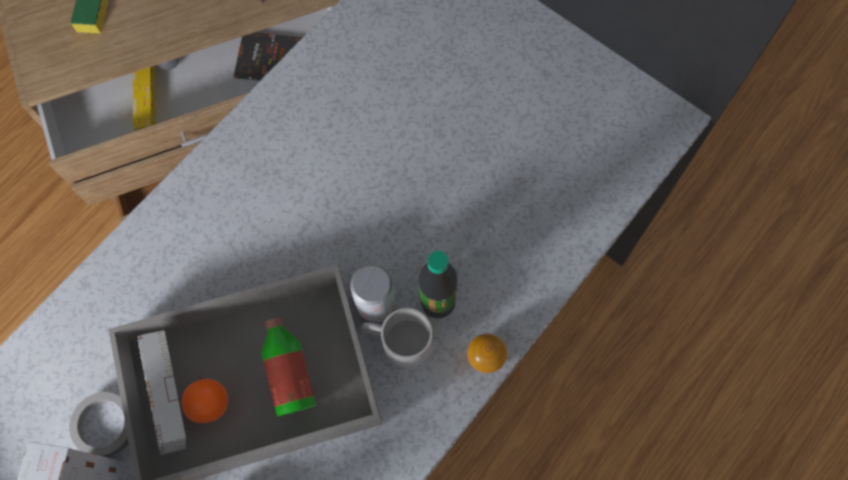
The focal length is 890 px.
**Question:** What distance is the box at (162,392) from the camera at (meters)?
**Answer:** 1.36

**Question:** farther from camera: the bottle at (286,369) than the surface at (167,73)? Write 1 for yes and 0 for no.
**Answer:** 0

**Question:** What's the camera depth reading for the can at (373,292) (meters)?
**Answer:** 1.39

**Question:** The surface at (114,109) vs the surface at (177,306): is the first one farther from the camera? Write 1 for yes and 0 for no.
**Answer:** 1

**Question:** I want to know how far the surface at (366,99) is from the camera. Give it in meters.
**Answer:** 1.63

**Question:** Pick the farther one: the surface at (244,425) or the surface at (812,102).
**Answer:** surface at (812,102)

